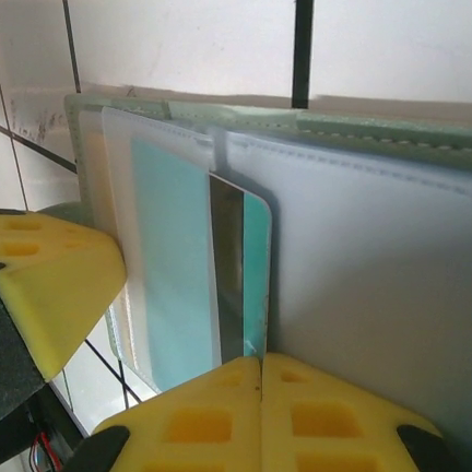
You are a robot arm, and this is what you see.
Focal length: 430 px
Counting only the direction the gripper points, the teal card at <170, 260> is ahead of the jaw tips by 30 mm.
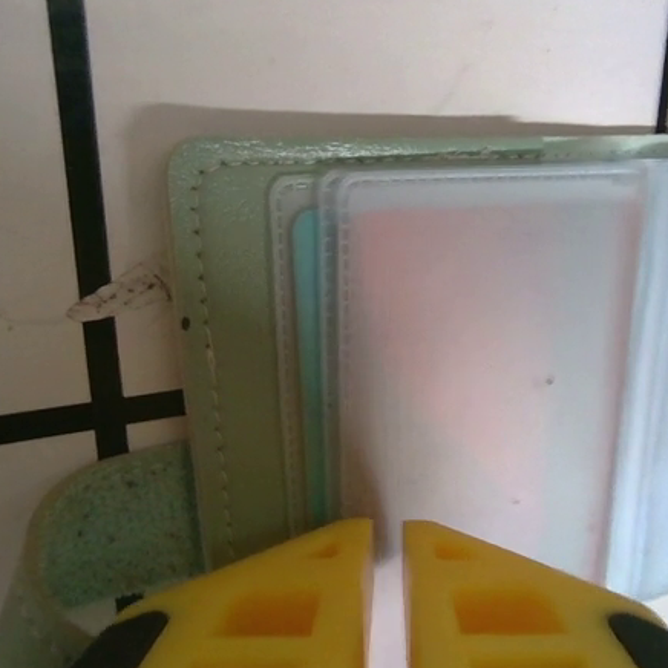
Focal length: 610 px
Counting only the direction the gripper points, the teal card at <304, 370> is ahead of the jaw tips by 7 mm.
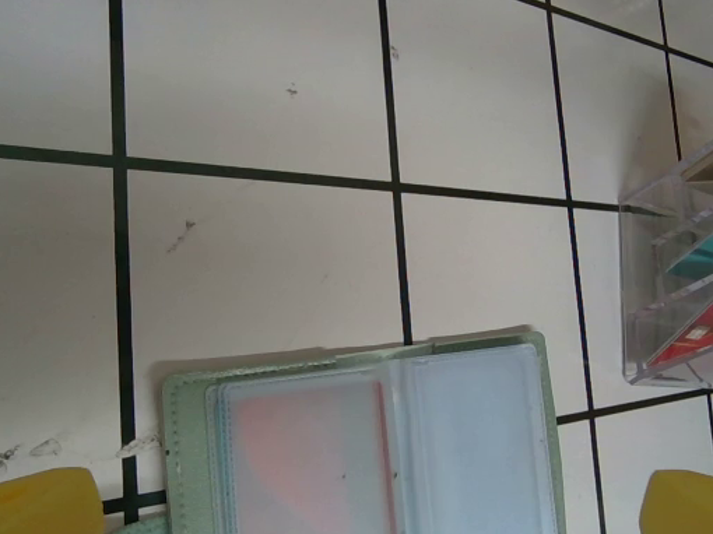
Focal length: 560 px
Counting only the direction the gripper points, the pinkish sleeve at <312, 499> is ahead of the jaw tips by 63 mm.
